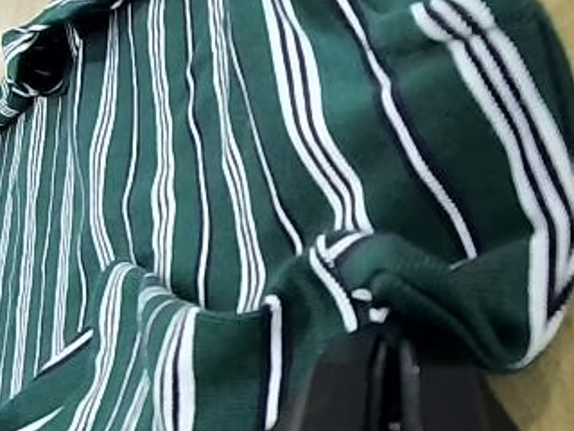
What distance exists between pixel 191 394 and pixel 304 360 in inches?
1.01

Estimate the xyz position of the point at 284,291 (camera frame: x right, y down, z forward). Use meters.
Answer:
(0.000, 0.015, 0.108)

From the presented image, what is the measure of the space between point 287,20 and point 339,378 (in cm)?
12.5

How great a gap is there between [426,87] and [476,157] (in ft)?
0.06

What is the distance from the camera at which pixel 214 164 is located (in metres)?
0.19

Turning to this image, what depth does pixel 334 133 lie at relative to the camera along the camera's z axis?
0.13m

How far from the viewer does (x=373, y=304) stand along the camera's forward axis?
86mm

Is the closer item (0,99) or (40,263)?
(40,263)

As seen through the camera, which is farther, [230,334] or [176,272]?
[176,272]

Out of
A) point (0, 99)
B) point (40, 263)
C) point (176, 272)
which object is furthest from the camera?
point (0, 99)

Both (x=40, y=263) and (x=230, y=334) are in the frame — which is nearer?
(x=230, y=334)

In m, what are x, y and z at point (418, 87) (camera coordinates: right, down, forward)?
(0.026, -0.026, 0.109)

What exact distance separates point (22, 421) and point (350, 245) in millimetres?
161

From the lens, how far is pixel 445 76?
10.2cm

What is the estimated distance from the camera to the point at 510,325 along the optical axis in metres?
0.08

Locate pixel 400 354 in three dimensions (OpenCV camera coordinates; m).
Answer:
(0.018, 0.022, 0.081)

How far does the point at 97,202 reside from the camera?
0.840 feet

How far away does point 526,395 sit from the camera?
8.8 cm

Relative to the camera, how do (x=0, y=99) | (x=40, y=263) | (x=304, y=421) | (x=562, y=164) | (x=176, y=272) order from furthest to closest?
(x=0, y=99)
(x=40, y=263)
(x=176, y=272)
(x=562, y=164)
(x=304, y=421)

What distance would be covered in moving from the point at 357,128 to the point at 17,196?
0.28 meters

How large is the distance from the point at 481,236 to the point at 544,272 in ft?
0.04

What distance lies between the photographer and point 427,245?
98 millimetres

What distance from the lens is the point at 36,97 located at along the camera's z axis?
0.36 meters
